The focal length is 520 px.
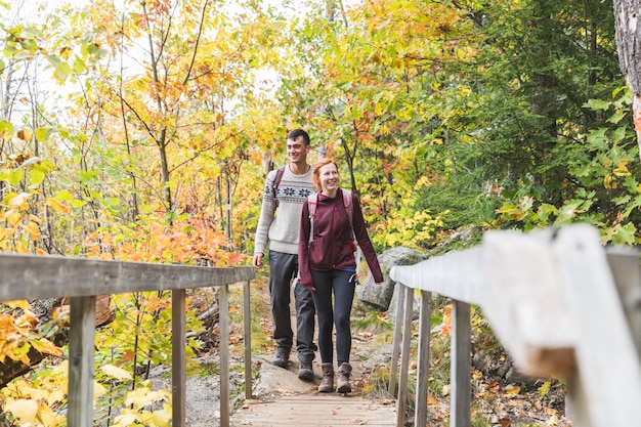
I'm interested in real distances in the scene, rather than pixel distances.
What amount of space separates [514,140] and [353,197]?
1481 mm

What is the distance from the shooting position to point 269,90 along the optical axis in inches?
365

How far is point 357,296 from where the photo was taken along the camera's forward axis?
1040cm

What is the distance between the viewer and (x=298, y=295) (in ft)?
16.9

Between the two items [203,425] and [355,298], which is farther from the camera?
[355,298]

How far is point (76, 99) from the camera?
5.99 m

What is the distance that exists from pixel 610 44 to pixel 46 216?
20.3 ft

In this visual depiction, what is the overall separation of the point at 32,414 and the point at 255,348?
530 centimetres

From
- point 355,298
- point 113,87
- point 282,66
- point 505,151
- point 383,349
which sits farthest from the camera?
point 355,298

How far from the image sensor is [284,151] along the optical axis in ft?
26.5

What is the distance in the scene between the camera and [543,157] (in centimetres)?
455

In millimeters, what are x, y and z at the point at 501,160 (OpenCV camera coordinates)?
(1600, -471, 4598)

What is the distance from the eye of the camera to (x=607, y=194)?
4242mm

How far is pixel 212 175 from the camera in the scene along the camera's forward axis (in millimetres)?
7684

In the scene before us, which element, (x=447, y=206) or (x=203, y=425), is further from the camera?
(x=447, y=206)

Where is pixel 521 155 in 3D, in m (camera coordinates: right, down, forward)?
(1.76, -0.51, 4.55)

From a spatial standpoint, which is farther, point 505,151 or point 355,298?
point 355,298

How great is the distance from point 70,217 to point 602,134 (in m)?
8.53

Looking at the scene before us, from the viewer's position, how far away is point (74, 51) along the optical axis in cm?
366

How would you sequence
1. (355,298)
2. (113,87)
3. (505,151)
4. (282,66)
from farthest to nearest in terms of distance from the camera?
(355,298) > (282,66) > (113,87) > (505,151)

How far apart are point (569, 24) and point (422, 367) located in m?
3.60

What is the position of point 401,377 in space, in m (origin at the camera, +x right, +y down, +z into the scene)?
(0.58, 1.16, 3.68)

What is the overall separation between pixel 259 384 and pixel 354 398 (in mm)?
942
